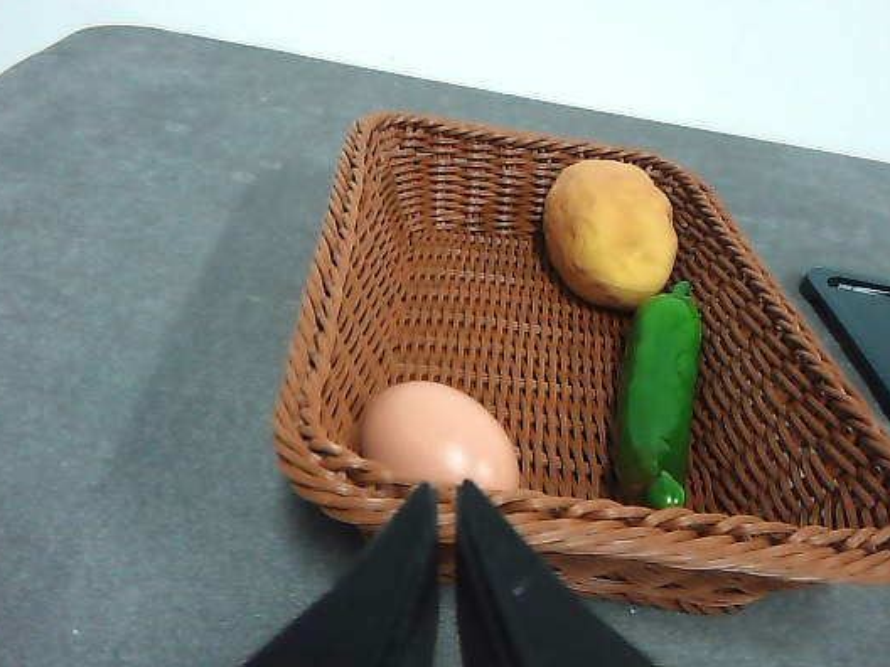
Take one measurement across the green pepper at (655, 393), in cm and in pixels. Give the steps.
Real size ~ 2.8 cm
Opposite edges: (618, 389), (692, 397)
Apparent size = sqrt((692 - 618)**2 + (397 - 389)**2) = 74 px
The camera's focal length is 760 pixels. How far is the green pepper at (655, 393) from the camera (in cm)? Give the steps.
Distance from the camera = focal length * real size / apparent size = 760 * 2.8 / 74 = 28.8 cm
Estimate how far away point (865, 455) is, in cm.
24.6
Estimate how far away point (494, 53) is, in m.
0.688
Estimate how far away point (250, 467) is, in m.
0.277
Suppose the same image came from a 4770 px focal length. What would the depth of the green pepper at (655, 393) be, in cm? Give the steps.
Distance from the camera = focal length * real size / apparent size = 4770 * 2.8 / 74 = 180.5 cm
